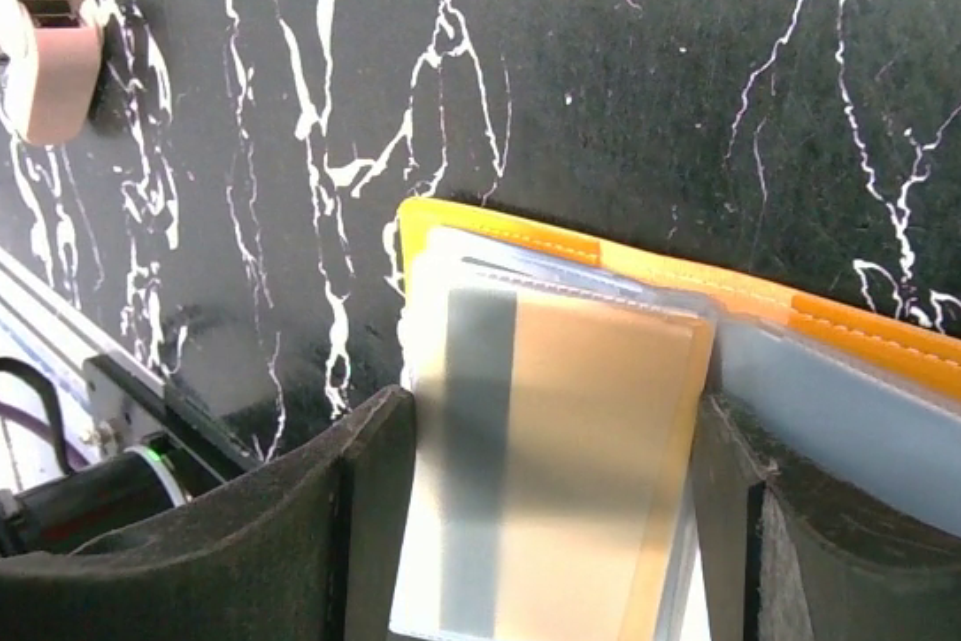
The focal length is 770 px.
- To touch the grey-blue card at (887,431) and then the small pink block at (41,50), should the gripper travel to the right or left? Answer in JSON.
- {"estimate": "left"}
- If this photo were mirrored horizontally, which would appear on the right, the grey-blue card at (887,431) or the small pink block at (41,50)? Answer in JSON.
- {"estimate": "the small pink block"}
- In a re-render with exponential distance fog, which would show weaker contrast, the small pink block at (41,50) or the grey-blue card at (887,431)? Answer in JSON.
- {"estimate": "the small pink block"}
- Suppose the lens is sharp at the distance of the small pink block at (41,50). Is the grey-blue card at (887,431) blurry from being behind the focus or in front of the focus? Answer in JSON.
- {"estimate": "in front of the focus"}
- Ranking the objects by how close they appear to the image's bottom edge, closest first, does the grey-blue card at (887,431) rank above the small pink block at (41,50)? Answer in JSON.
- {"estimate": "yes"}
